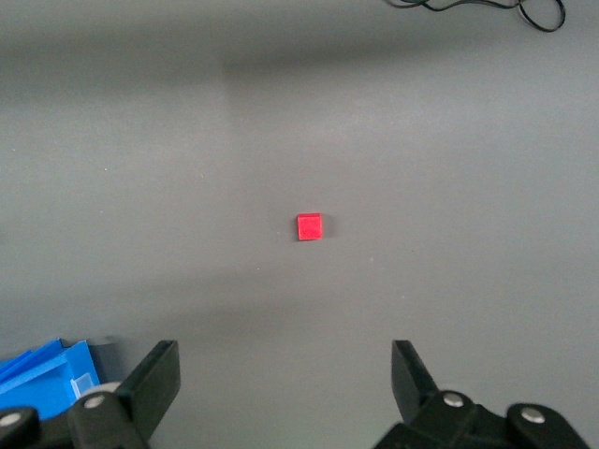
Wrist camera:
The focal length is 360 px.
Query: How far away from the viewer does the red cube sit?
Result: About 0.578 metres from the camera.
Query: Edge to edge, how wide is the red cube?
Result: I'd say 0.039 metres.
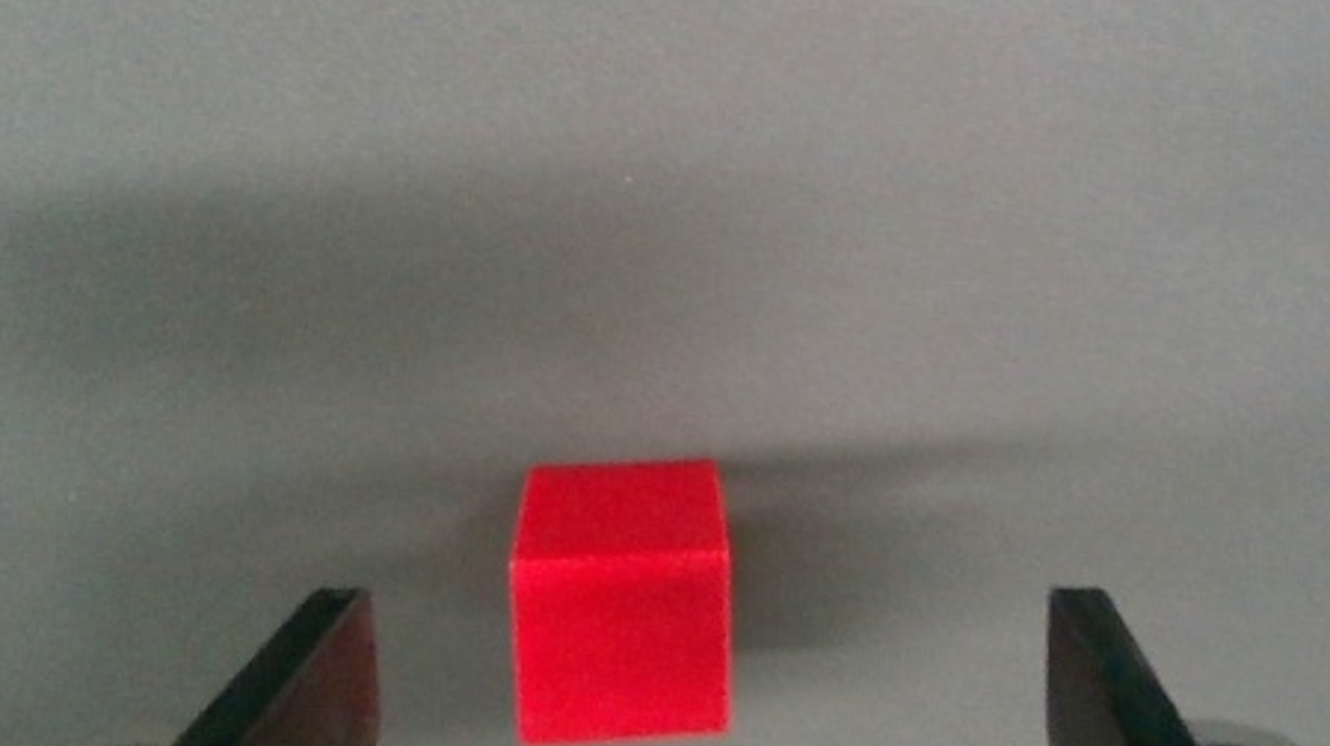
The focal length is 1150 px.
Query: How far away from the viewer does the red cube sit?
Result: About 0.183 metres from the camera.
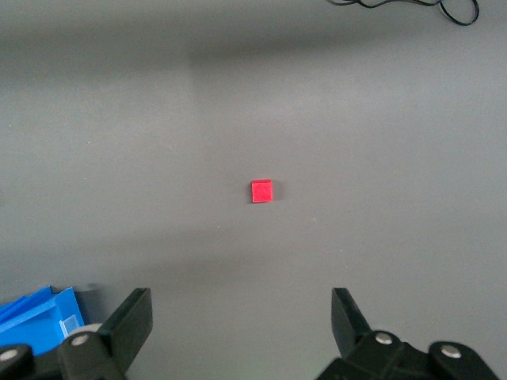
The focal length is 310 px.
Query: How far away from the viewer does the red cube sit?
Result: About 0.579 metres from the camera.
